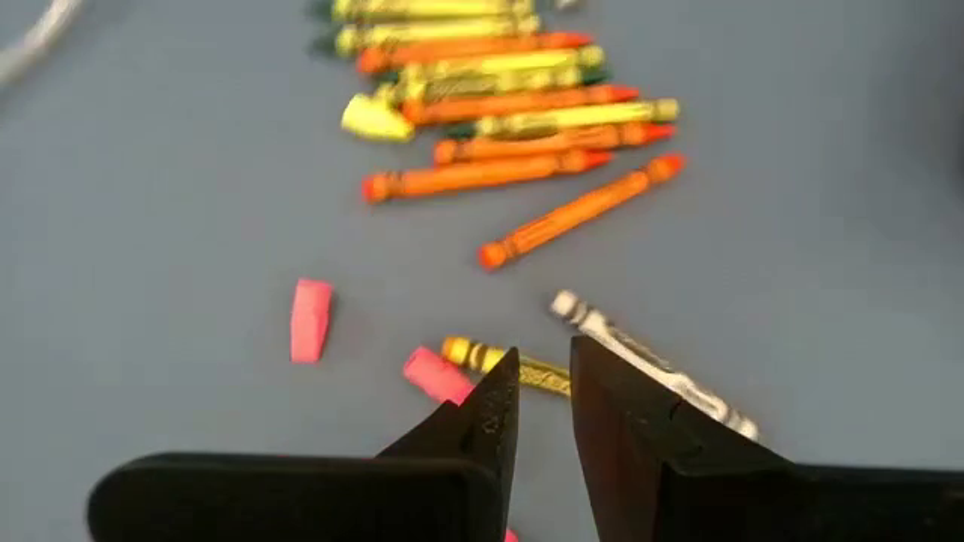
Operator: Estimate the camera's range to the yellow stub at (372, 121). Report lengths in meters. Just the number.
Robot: 0.178
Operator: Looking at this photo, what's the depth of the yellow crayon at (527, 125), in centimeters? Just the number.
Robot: 18.4
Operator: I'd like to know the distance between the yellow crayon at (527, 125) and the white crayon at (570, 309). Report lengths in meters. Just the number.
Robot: 0.071
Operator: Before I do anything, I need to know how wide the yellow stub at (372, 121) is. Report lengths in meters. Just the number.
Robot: 0.014
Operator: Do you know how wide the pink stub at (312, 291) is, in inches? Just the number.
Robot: 0.5
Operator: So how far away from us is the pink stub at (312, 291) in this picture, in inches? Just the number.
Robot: 6.2
